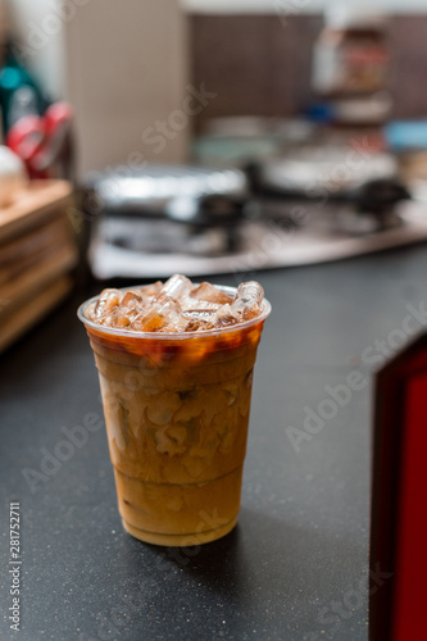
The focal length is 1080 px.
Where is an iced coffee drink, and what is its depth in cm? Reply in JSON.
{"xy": [176, 400], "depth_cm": 53.7}
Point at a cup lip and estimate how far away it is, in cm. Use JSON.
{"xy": [172, 333], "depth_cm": 51.8}
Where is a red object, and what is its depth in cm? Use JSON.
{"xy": [44, 141], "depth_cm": 98.9}
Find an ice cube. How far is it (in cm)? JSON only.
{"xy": [159, 316], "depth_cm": 53.4}
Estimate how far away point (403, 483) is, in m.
0.427
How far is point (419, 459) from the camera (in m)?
0.423
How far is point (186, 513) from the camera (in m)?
0.562
